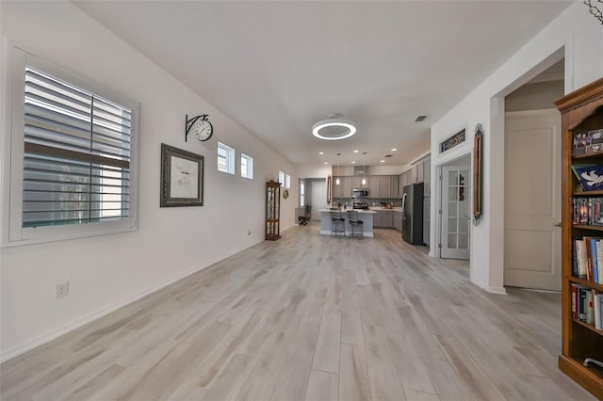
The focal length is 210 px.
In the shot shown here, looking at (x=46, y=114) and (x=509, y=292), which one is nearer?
(x=46, y=114)

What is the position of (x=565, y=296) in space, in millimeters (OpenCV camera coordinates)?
(1872, 677, 1480)

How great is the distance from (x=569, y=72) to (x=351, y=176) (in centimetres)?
818

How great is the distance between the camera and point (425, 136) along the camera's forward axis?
5512 mm

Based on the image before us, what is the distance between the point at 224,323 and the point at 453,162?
16.1 feet

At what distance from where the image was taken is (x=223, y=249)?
13.7 ft

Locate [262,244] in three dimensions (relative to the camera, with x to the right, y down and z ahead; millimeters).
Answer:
(-1058, 1186, 5656)

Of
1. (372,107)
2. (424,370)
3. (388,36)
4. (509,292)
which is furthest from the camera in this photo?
(372,107)

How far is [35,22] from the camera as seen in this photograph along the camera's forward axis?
1652 millimetres

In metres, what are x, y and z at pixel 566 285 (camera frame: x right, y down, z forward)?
(1.86, 0.60, 1.46)

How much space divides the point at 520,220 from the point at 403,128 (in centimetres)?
285

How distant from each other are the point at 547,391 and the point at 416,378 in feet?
2.58

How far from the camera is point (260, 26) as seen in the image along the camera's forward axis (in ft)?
6.64

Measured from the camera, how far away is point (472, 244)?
3266 mm

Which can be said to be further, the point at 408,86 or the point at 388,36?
the point at 408,86

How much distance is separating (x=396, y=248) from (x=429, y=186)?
182 centimetres

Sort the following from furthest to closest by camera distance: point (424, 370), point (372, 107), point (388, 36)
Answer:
point (372, 107) > point (388, 36) > point (424, 370)

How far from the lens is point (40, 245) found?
5.49 ft

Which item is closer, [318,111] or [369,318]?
[369,318]

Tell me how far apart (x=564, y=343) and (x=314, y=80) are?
11.4 ft

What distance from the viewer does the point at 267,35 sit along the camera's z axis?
2.12 meters

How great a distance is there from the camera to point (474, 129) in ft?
10.5

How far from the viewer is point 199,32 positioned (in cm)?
212
